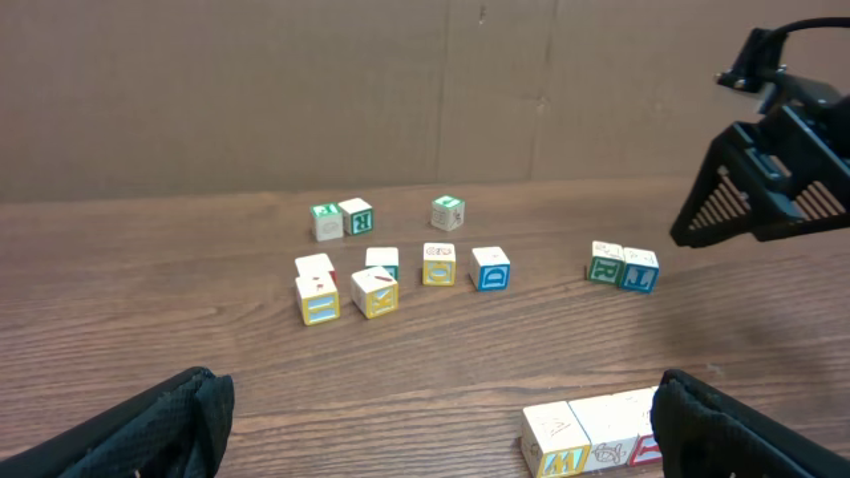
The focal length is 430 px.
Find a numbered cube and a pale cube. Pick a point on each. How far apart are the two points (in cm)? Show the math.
Numbered cube: pixel (488, 263), depth ≈ 40.4 cm
Pale cube: pixel (555, 444), depth ≈ 24.3 cm
Gap in the image plane ≈ 9.5 cm
Depth gap = 40.4 − 24.3 = 16.1 cm
Distance = √(gap in the image plane² + depth gap²) = √(9.5² + 16.1²) = 18.7 cm
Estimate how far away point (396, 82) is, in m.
0.574
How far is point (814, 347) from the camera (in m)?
0.364
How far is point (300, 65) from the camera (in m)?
0.546
